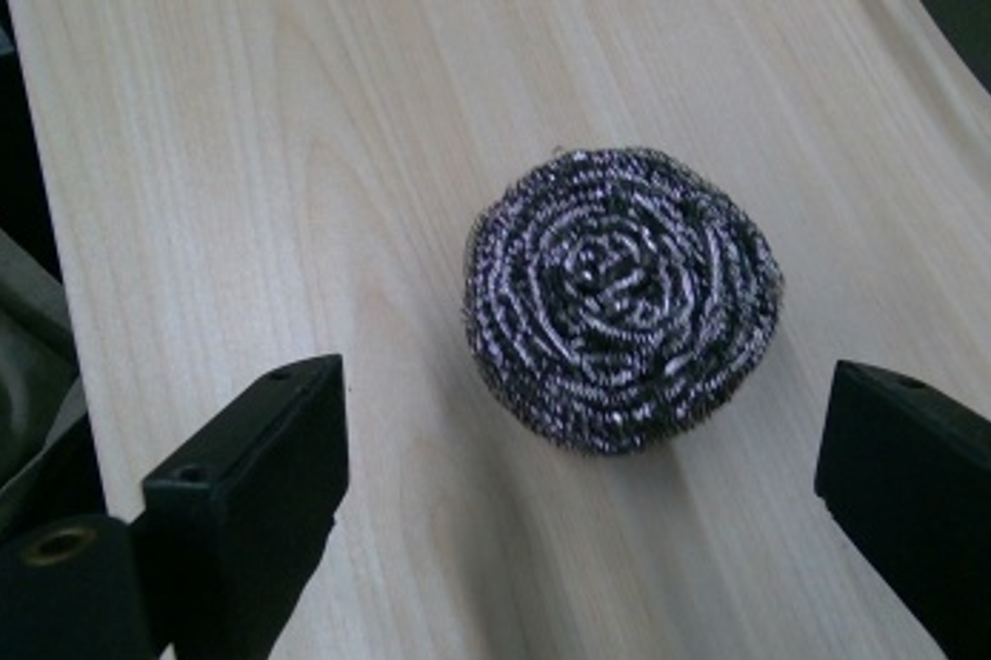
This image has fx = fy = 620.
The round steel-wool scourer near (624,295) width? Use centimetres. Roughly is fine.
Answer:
6 centimetres
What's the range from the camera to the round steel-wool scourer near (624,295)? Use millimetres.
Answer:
109 millimetres
